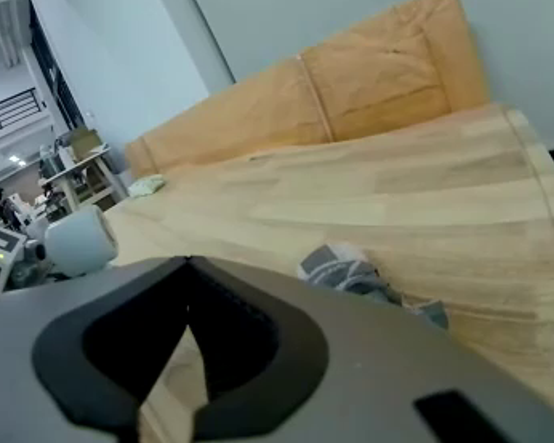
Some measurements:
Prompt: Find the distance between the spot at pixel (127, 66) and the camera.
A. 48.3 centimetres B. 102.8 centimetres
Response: B

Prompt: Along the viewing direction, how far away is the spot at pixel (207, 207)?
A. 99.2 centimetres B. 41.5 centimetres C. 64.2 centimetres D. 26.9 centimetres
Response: C

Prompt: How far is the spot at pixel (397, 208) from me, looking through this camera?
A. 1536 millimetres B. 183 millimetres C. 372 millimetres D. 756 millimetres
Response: C

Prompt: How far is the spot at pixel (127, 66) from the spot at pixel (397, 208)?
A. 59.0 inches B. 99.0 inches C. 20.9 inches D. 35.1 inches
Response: A

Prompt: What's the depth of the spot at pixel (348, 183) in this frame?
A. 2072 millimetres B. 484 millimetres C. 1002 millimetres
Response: B

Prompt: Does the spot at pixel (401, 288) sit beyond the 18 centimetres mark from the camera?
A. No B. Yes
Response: B

